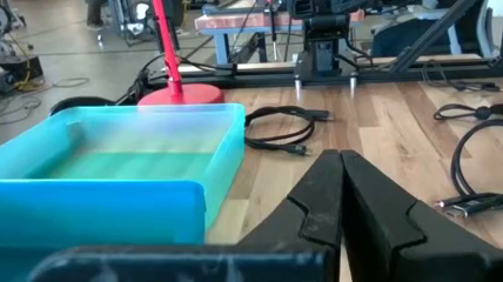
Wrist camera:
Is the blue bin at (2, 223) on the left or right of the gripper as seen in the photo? left
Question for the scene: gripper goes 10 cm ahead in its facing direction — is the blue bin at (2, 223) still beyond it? Yes
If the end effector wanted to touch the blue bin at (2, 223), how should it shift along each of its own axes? Left by 29.5 cm / down by 16.5 cm / forward by 19.6 cm
